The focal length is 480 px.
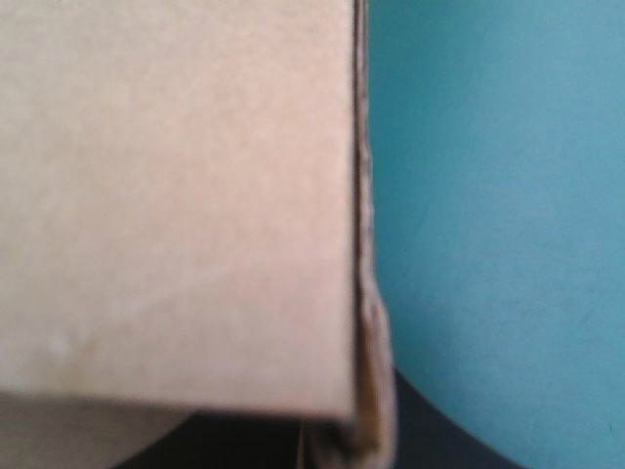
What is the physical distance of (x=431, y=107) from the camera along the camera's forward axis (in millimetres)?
266

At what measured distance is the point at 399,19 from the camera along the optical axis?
0.298 meters

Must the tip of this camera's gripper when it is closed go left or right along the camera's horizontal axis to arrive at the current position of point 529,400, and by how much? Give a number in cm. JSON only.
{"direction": "right", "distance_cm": 8.7}

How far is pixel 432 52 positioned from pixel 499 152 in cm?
7.7

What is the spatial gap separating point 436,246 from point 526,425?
0.272 feet

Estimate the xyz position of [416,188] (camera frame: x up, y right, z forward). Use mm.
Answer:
(12, 54, 249)

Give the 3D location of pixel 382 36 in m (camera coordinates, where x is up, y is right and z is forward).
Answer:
(0.107, 0.043, 0.296)

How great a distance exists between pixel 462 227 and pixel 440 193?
2.1 centimetres

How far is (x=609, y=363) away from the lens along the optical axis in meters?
0.193

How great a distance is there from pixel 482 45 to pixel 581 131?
74mm

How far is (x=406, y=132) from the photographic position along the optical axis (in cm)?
26.4

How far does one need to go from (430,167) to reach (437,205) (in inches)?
0.87

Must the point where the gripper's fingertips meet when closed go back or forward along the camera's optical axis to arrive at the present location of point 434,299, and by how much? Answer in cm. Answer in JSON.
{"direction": "forward", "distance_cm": 10.1}

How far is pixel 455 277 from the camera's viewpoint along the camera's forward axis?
0.225 m

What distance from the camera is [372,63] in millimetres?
290

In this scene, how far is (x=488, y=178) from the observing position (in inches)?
9.44

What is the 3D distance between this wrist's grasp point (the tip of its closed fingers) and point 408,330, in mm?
109

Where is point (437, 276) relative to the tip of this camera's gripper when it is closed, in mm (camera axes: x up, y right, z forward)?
(2, 58, 105)

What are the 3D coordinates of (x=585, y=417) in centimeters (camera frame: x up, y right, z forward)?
(-8.0, 10.6, 18.8)

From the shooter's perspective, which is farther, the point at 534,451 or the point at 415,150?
the point at 415,150

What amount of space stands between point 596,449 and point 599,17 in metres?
0.213

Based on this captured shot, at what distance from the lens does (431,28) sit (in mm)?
288

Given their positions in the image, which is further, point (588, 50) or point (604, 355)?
point (588, 50)

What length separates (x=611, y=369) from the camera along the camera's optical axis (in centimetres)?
19.2
